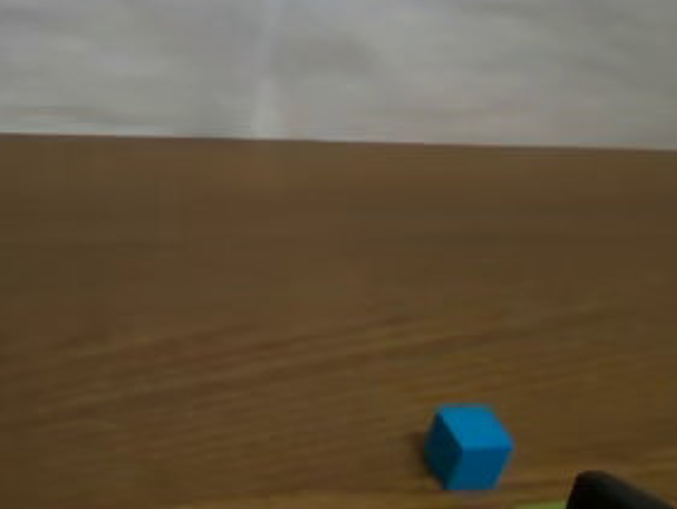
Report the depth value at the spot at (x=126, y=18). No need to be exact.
582 mm.
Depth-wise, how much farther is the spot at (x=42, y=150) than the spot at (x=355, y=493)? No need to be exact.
218 mm.
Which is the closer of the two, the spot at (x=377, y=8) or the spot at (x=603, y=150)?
The spot at (x=377, y=8).
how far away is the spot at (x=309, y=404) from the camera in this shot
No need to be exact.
400 mm.
